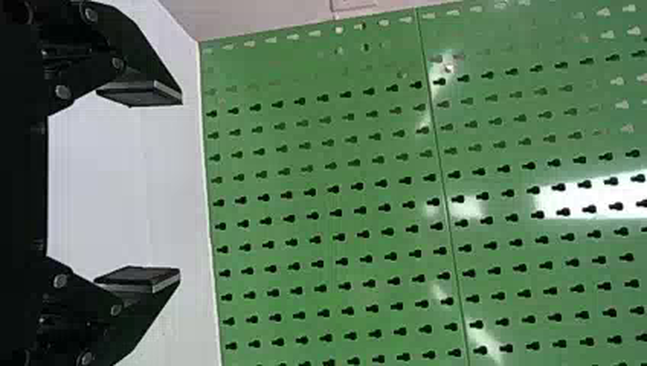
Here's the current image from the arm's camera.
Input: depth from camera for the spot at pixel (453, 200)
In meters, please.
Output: 0.64 meters
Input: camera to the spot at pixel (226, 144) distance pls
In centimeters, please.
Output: 68 centimeters
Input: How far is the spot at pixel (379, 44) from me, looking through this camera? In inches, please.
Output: 27 inches
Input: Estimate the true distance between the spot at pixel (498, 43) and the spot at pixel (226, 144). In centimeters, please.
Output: 59 centimeters
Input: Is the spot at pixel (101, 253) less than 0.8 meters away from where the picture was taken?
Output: yes
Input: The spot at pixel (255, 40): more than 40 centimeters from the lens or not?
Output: yes
